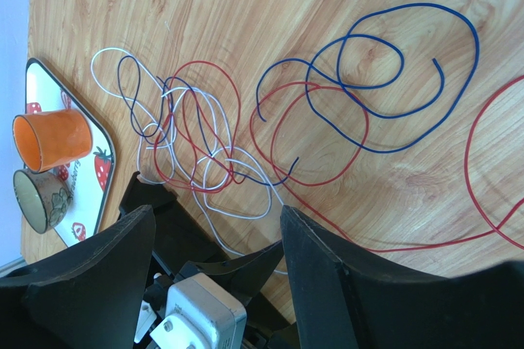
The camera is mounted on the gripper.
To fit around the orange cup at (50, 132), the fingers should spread 8 centimeters.
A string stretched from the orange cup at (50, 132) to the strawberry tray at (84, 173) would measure 12 centimeters.
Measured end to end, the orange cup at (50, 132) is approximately 12 centimeters.
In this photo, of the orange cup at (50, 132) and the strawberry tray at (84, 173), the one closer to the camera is the orange cup.
